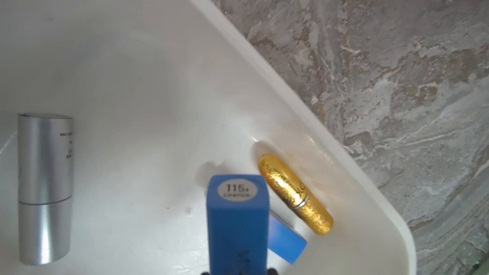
The pink-and-blue lipstick @ (236, 230) or the silver tube @ (43, 189), farther from camera?
=> the silver tube
Please, the length of the silver tube @ (43, 189)?
=> 81 mm
